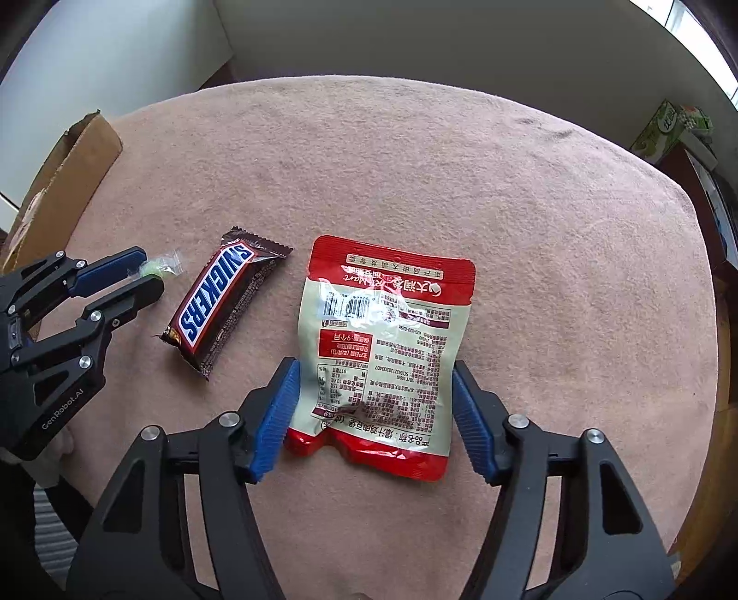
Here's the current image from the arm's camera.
Can you see whether the spot at pixel (431, 92) or the spot at pixel (367, 533) is farther from the camera? Reply in plain English. -> My answer is the spot at pixel (431, 92).
Is the spot at pixel (334, 92) nearer the camera than the spot at pixel (318, 64), or is it the reverse? Reply in plain English. -> Closer: the spot at pixel (334, 92)
How far away does the spot at pixel (419, 370) sit from the point where this was shot? Roughly is fine. Reply in plain English. -> That's 4 inches.
Give the depth of the spot at pixel (175, 219) relative to the camera. Roughly is fine. Reply in plain English. -> That's 6 inches.
Where along the depth axis is the spot at pixel (568, 378), counting from the camera? Roughly is fine. Reply in plain English. -> Close to 4 inches.
